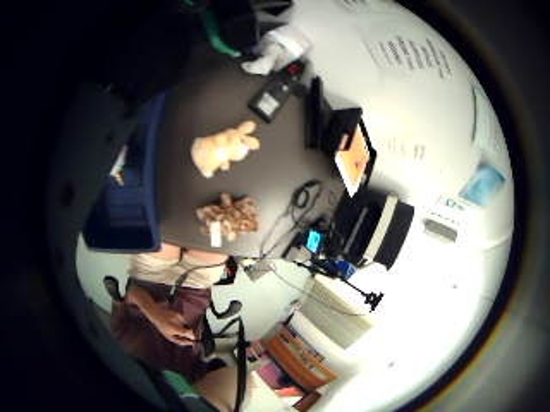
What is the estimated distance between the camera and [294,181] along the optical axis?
489 mm

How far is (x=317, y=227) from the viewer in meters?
0.628

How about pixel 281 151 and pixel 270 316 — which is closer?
pixel 281 151

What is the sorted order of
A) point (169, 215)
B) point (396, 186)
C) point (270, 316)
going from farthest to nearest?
point (270, 316), point (396, 186), point (169, 215)

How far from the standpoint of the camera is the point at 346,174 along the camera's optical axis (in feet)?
1.684

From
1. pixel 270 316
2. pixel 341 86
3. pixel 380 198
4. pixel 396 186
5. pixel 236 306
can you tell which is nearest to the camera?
pixel 341 86

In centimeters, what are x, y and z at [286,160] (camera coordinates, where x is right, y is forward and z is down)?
(2.4, 43.8, -13.2)

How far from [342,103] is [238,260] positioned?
142.6 centimetres

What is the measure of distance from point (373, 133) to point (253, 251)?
76.0 centimetres

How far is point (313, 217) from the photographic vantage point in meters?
0.633

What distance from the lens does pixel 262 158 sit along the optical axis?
385 millimetres

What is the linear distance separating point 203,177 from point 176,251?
1.150 ft

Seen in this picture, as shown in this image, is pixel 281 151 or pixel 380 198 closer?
pixel 281 151

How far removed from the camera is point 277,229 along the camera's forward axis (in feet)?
1.666

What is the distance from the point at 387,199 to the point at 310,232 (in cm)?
71.1

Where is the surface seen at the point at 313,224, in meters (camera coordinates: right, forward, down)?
(0.177, 0.650, 0.131)

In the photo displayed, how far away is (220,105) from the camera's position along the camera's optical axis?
0.882 ft

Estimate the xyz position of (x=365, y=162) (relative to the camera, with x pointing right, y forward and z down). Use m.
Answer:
(0.473, 0.617, -0.201)

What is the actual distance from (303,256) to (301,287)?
222.2 centimetres

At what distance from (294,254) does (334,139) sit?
54.3cm

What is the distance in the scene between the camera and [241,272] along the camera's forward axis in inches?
55.42

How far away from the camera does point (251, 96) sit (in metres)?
0.304

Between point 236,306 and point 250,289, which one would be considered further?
point 250,289
